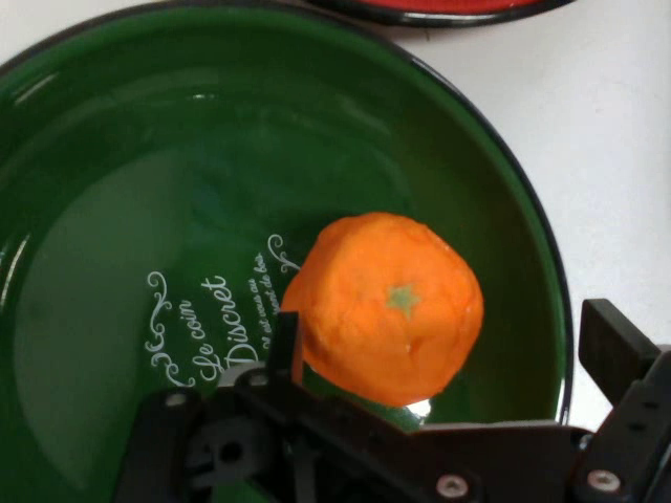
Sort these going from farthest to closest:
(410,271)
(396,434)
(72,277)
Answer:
(72,277)
(410,271)
(396,434)

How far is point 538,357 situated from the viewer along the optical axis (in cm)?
21.6

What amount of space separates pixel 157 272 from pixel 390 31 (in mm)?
121

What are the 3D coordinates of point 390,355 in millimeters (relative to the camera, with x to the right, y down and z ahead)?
(15, 29, 174)

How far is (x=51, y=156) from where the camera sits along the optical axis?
0.206 meters

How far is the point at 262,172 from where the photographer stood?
0.723 feet

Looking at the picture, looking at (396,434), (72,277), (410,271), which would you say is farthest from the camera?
(72,277)

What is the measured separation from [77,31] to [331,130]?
0.283ft

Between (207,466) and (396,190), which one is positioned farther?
(396,190)

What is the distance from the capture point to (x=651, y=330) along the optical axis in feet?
0.796

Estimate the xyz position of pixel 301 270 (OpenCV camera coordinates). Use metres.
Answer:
(-0.011, 0.006, 0.200)

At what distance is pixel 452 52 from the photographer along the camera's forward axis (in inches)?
9.45

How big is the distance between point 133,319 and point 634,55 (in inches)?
8.44

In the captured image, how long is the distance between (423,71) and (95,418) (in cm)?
15.7

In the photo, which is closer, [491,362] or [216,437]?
[216,437]

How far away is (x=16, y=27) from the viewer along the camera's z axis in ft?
0.705

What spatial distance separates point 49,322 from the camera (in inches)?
8.11

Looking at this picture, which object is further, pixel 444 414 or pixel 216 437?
pixel 444 414

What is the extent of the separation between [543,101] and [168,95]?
139mm

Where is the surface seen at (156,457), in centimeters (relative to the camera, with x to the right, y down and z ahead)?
(-3.0, 3.5, 10.9)

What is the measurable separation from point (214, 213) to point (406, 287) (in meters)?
0.077

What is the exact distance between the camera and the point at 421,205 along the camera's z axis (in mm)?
227

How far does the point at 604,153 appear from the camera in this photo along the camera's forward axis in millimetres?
246
